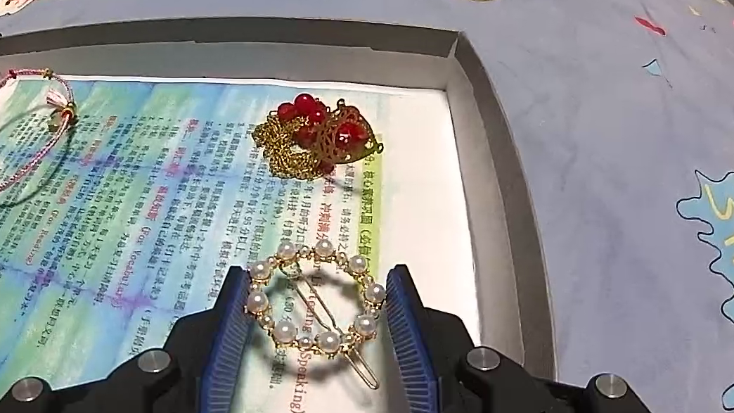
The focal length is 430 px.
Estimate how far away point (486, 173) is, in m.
0.150
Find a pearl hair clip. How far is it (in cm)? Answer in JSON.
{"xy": [329, 343], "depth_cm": 11.9}
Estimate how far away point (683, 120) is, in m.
0.216
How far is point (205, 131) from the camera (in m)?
0.193
